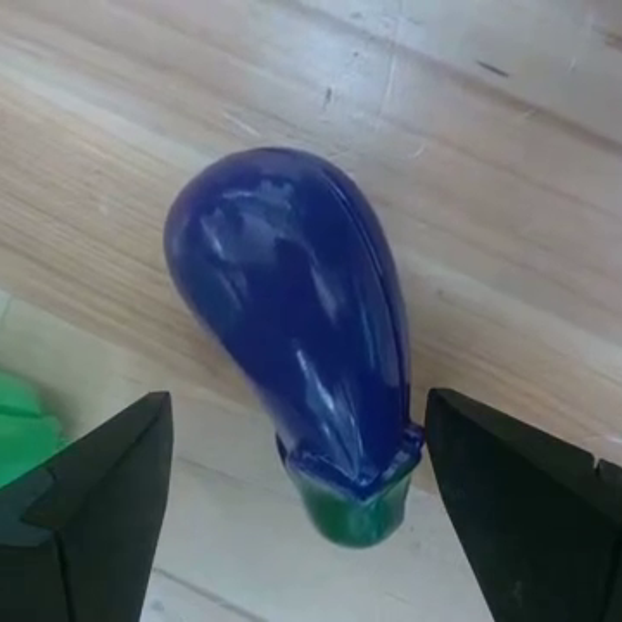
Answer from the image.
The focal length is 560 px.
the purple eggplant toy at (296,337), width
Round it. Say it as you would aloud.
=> three centimetres
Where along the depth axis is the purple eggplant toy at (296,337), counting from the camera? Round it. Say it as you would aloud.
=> nine centimetres
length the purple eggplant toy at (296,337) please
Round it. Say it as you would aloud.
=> six centimetres
